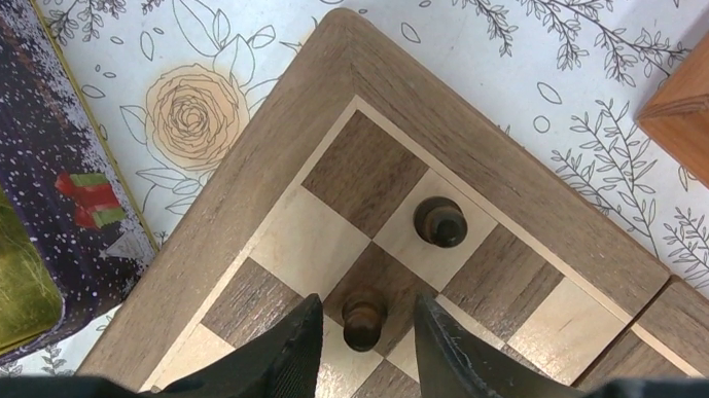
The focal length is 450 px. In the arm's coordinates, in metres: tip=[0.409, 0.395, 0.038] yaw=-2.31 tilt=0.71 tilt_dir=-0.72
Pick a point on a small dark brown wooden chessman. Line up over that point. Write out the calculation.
Small dark brown wooden chessman: at (365, 311)
Spot straight below the gripper: (369, 306)
Gap right in the picture ≈ -0.001 m
Gap up in the picture ≈ 0.004 m
Picture right, in the arm's axes = (cos(yaw), sin(yaw)) = (cos(-2.31), sin(-2.31)) = (-0.674, -0.739)
Picture up, in the arm's axes = (-sin(yaw), cos(yaw)) = (0.739, -0.674)
Move = gap right × picture right + gap up × picture up = -0.001 × (-0.674, -0.739) + 0.004 × (0.739, -0.674) = (0.004, -0.002) m
New position = tip + move = (0.409, 0.395) + (0.004, -0.002) = (0.413, 0.393) m
Length of the move = √(0.004² + (-0.002)²) = 0.004 m
Already lined up (within 0.02 m)? 0.004 < 0.02, so yes
